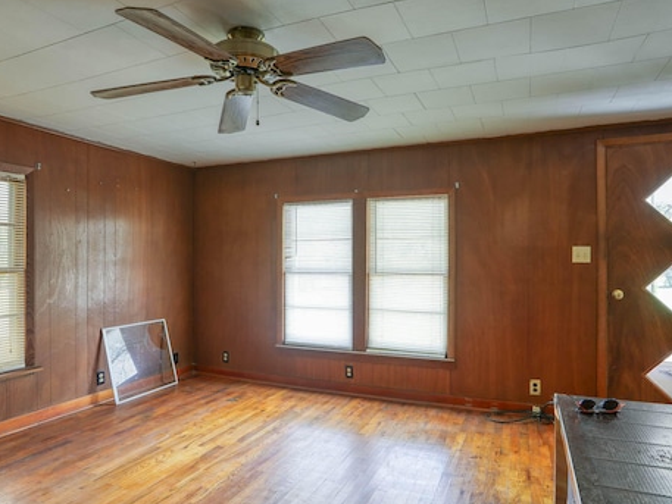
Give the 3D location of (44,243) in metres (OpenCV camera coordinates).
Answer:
(-2.43, -0.07, 3.69)

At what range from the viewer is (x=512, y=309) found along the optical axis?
3901 mm

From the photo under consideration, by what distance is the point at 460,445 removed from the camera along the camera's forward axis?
127 inches

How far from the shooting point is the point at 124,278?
4.44 meters

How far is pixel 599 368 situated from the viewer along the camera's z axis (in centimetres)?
362

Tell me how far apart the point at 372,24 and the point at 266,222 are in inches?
122

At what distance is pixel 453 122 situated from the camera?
139 inches

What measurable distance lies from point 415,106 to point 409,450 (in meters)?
2.45

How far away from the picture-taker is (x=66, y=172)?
3883 mm

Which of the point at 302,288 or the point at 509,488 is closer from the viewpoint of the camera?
the point at 509,488

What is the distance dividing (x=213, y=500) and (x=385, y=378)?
7.11 feet

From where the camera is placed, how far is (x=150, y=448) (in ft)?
10.5

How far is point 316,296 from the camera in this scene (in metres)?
4.68

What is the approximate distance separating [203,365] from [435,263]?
2974 millimetres

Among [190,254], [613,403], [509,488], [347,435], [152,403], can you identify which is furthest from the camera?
[190,254]

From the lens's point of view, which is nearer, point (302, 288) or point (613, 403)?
point (613, 403)

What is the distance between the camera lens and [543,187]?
150 inches

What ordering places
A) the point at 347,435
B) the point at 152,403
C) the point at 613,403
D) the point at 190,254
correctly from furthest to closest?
the point at 190,254, the point at 152,403, the point at 347,435, the point at 613,403

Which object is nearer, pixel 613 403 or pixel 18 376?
pixel 613 403

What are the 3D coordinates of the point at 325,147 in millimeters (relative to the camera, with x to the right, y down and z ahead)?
(-101, -1024, 4347)

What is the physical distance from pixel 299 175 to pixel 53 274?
2.45 meters

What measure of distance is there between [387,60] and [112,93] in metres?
1.41

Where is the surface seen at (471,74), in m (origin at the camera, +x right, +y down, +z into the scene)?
(0.79, -1.04, 2.58)
